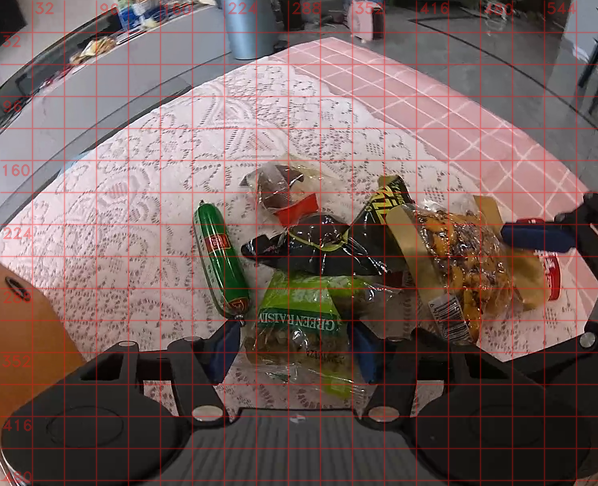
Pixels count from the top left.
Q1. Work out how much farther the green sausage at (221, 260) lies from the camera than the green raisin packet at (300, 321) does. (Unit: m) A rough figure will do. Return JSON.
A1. {"answer_m": 0.05}

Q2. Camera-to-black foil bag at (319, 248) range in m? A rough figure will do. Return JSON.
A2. {"answer_m": 0.14}

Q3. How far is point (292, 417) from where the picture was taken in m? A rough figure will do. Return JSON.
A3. {"answer_m": 0.06}

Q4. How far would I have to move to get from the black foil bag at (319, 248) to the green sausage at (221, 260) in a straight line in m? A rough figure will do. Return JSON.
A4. {"answer_m": 0.06}

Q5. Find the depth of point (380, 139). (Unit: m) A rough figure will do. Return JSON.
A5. {"answer_m": 0.24}

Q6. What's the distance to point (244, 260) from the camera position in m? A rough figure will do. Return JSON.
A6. {"answer_m": 0.19}

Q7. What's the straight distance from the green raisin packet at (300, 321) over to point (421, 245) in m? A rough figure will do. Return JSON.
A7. {"answer_m": 0.07}

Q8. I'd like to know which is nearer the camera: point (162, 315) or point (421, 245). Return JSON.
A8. {"answer": "point (421, 245)"}

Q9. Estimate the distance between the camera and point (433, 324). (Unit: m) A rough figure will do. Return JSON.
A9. {"answer_m": 0.16}

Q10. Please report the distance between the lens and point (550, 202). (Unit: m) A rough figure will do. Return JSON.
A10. {"answer_m": 0.20}

